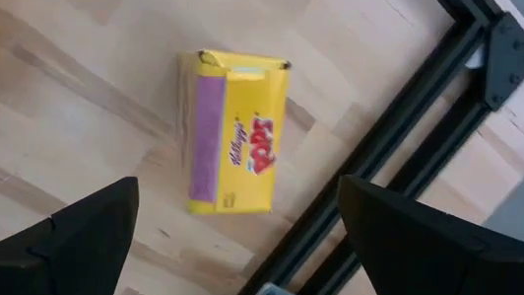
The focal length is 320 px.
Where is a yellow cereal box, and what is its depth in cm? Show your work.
Pixel: (233, 132)
Edges: (228, 213), (235, 53)
Size in the image = sqrt((235 - 228)^2 + (213 - 53)^2) = 160 px
Physical size ≈ 6.9 cm
Distance = focal length * physical size / size in the image = 320 * 6.9 / 160 = 13.8 cm
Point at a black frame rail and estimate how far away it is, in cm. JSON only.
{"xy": [415, 110], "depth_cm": 27.0}
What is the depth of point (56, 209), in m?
0.259
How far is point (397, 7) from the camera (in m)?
0.261
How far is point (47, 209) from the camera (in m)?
0.257
